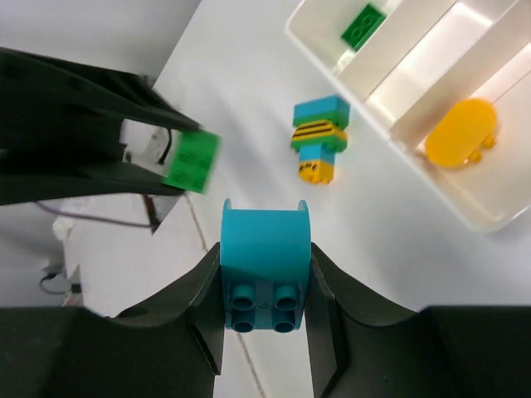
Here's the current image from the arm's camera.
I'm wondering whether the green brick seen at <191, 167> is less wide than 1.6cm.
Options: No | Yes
No
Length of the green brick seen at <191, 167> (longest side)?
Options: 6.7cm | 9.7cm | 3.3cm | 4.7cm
4.7cm
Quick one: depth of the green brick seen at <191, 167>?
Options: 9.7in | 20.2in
9.7in
